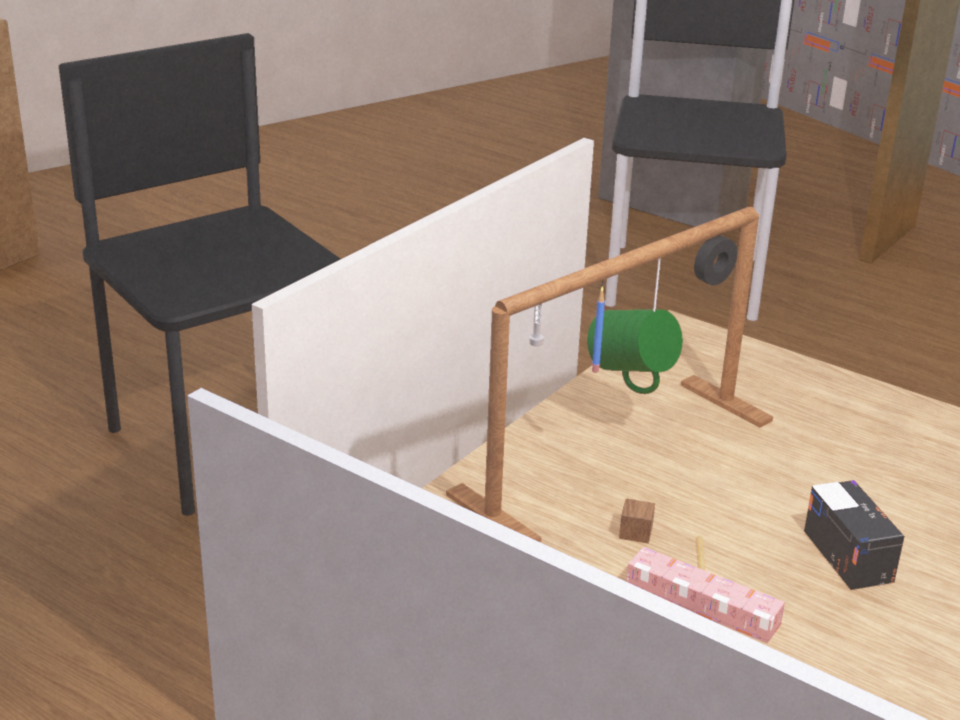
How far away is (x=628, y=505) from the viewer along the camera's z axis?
1.852 metres

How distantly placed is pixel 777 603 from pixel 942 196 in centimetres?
315.6

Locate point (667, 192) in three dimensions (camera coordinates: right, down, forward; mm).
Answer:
(570, -509, 4254)

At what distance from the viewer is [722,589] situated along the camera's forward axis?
5.610 feet

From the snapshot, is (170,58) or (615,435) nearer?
(615,435)

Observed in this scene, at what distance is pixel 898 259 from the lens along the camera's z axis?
4.089m

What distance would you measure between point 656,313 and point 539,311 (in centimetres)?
24.0

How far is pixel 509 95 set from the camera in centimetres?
525.9

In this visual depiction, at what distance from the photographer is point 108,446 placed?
10.202ft

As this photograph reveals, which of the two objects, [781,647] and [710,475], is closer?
[781,647]

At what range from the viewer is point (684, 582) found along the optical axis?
1.720 metres

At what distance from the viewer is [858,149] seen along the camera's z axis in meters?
4.869

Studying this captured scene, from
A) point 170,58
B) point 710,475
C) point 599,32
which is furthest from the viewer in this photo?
point 599,32

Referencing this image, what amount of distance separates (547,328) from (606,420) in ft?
1.335

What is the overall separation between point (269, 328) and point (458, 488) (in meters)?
0.339

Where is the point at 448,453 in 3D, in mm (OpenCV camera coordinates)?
(-53, 156, 2340)

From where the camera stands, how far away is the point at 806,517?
1867 millimetres
